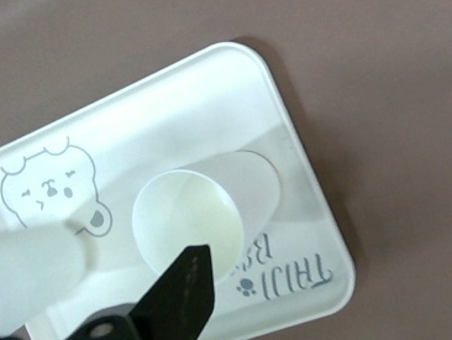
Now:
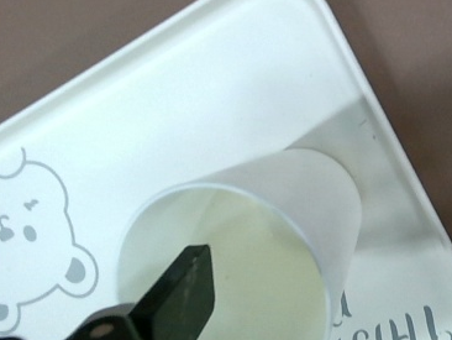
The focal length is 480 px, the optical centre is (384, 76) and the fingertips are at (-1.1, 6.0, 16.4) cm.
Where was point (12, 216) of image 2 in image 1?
[57, 180]
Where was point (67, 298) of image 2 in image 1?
[90, 237]
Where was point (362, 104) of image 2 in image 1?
[284, 127]
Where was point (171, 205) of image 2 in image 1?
[162, 182]
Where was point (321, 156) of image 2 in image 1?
[256, 156]
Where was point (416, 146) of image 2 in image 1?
[316, 155]
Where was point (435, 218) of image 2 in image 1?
[324, 201]
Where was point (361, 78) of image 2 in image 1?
[284, 113]
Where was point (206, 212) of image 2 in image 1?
[184, 186]
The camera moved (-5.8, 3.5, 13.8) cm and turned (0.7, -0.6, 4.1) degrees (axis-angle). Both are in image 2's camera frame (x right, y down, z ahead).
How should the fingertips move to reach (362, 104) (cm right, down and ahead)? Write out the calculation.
Same point in image 1: (284, 127)
Lens distortion: small
With the camera's turn undone = (284, 127) rotated by (-0.7, 0.6, -4.1) degrees = (293, 140)
Disparity in x = 293 - 362 = -69 px
Pixels from centre = 293 - 384 = -91 px
Depth = (focal length · move right - pixels from centre · move ahead) / disparity = (480 · (-5.8) - (-91) · 13.8) / (-69) = (-2784 - (-1255.8)) / (-69) = -1528.2 / (-69) = 22.1 cm
Right of the camera = (x - centre x) · depth / focal length = (362 - 384) · 22.1 / 480 = -1.0 cm
Down from the camera = (y - centre y) · depth / focal length = (104 - 76) · 22.1 / 480 = 1.3 cm
From the fingertips = (right, down, depth) - fingertips = (-1.0, 1.3, 22.1) - (-1.1, 6.0, 16.4) = (0.1, -4.7, 5.7) cm
If I closed now, would that point be between the fingertips? no
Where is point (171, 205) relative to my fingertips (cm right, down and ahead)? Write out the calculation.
Same point in image 1: (162, 182)
Lens distortion: small
With the camera's turn undone = (162, 182) rotated by (-0.7, 0.6, -4.1) degrees = (176, 203)
Disparity in x = 176 - 171 = 5 px, too small to triangulate
Estimated depth ≈ 17.1 cm
Right of the camera ≈ -7.7 cm
Down from the camera ≈ 4.7 cm
From the fingertips = (right, down, depth) - fingertips = (-7.7, 4.7, 17.1) - (-1.1, 6.0, 16.4) = (-6.6, -1.3, 0.7) cm
If I closed now, would that point be between the fingertips? no
